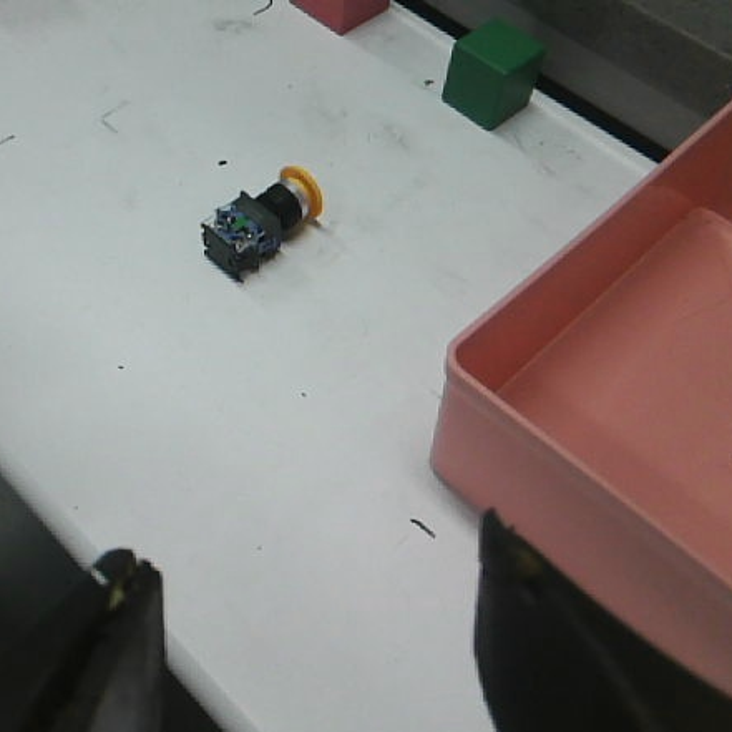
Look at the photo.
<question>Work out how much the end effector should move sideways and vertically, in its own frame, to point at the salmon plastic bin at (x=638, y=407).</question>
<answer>Right by 193 mm / down by 113 mm.</answer>
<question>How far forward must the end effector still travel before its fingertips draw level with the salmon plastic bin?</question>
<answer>Approx. 348 mm.</answer>
